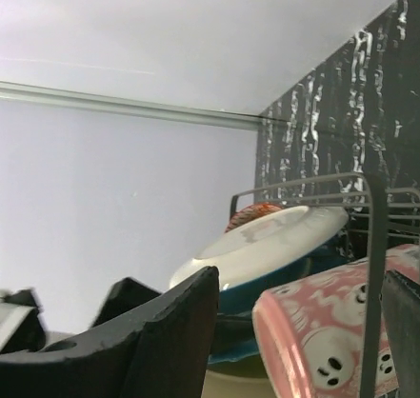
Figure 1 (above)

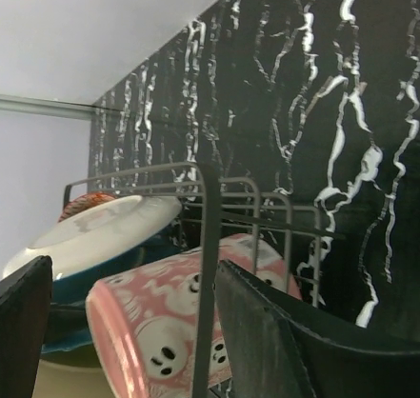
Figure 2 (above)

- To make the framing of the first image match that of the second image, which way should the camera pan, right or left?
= right
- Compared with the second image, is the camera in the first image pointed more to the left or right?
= left
